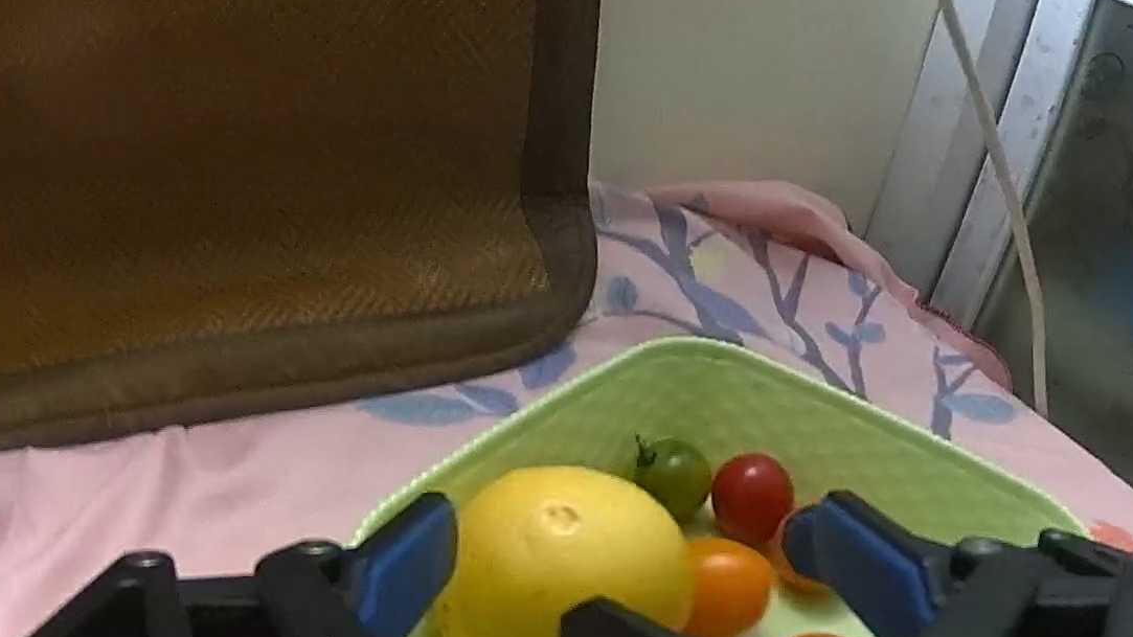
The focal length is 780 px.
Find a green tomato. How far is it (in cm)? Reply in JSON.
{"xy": [671, 467], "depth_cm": 24.9}
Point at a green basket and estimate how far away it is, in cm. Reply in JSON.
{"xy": [718, 396], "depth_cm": 27.2}
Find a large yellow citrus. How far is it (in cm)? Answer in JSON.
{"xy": [549, 538], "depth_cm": 16.3}
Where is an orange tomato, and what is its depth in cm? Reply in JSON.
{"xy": [734, 575], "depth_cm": 20.6}
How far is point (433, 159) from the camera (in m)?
0.332
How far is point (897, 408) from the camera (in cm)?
36.0
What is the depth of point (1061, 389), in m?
0.512
